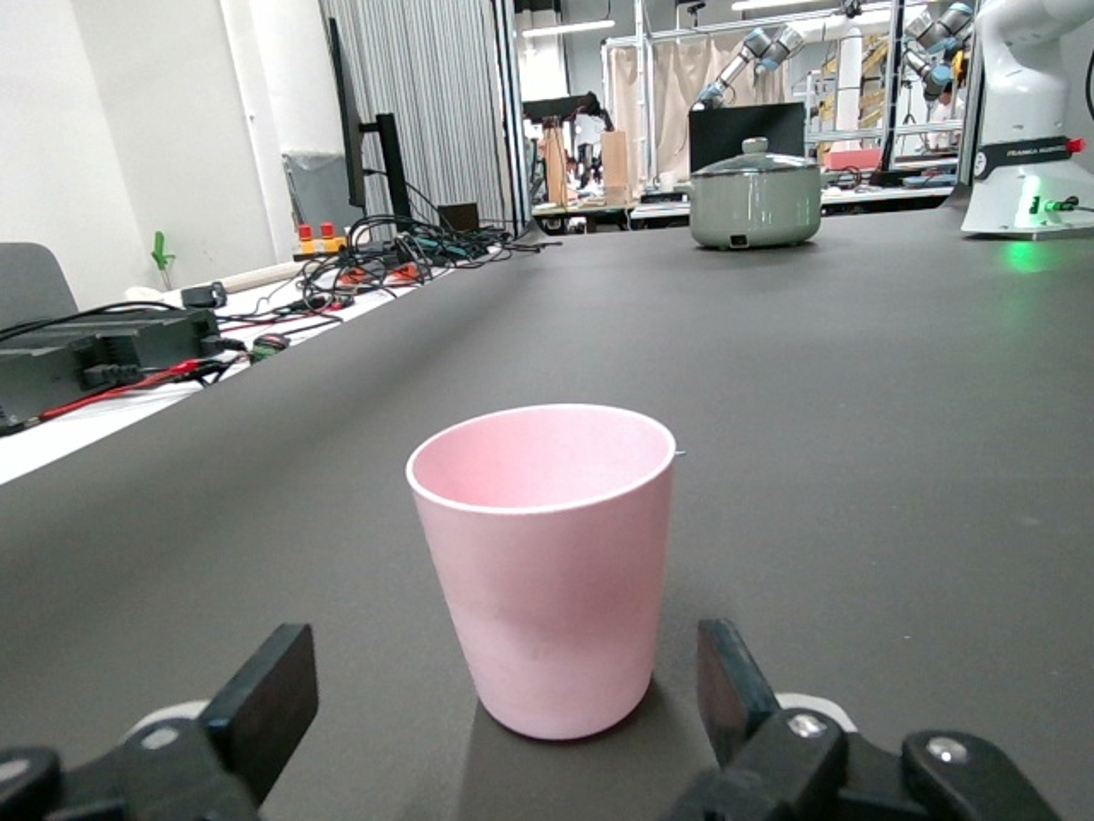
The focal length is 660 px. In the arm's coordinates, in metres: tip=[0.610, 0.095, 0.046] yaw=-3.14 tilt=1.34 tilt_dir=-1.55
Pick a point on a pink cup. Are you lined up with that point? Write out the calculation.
Pink cup: at (525, 611)
Where the gripper would land if lowered vertically: (530, 790)
Error right in the picture: about 0.004 m
Error up in the picture: about 0.010 m
Picture right, in the arm's axes = (cos(yaw), sin(yaw)) = (cos(-3.14), sin(-3.14)) = (-1.000, -0.002)
Picture up, in the arm's axes = (-sin(yaw), cos(yaw)) = (0.002, -1.000)
Move = error right * picture right + error up * picture up = 0.004 * (-1.000, -0.002) + 0.010 * (0.002, -1.000) = (-0.004, -0.010) m
Goal = tip + move = (0.610, 0.095) + (-0.004, -0.010) = (0.606, 0.085) m
Distance to move = sqrt((-0.004)^2 + (-0.010)^2) = 0.011 m
Lined up (within 0.02 m)? 0.011 < 0.02, so yes
